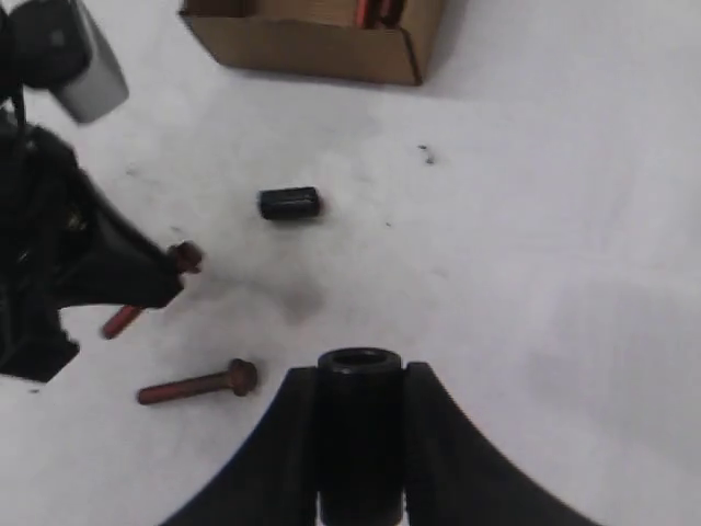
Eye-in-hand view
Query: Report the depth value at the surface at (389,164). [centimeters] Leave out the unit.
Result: 30.5
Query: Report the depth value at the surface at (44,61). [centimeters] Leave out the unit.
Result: 18.8
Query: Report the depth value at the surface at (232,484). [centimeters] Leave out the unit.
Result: 7.6
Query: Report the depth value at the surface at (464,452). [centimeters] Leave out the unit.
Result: 8.2
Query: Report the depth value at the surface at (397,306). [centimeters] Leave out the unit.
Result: 28.2
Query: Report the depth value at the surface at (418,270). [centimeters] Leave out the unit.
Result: 28.4
